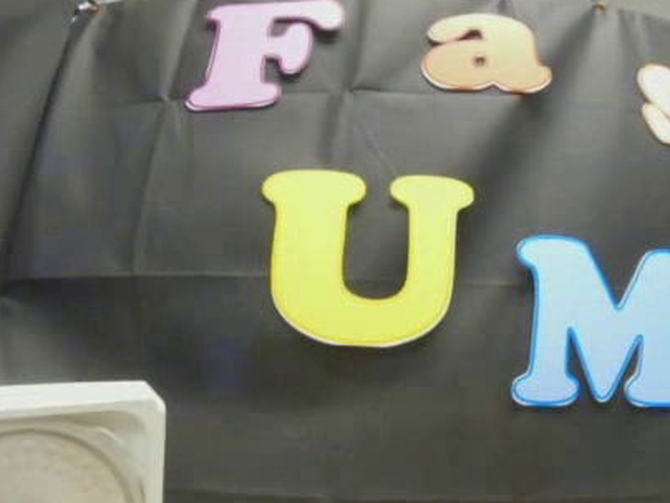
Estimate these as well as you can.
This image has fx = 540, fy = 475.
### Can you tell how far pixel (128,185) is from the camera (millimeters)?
922 millimeters.

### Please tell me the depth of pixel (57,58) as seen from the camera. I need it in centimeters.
98.7 centimeters.

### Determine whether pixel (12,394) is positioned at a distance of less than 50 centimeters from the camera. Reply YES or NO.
YES.

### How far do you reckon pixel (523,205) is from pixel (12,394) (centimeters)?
82.4 centimeters.

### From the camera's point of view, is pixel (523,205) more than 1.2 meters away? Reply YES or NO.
NO.

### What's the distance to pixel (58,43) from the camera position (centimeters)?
98.8 centimeters.

